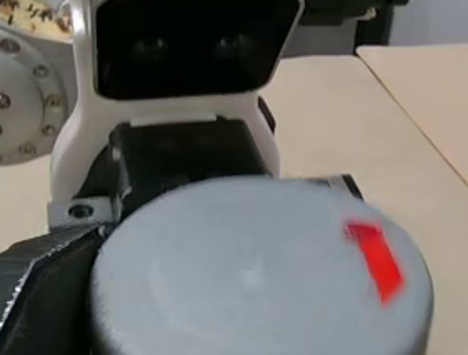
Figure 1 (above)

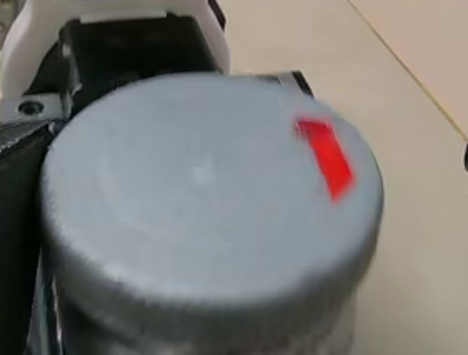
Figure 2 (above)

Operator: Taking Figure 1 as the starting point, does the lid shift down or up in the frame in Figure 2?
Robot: up
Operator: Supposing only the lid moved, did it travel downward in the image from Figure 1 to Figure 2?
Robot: no
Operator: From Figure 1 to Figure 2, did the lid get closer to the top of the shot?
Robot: yes
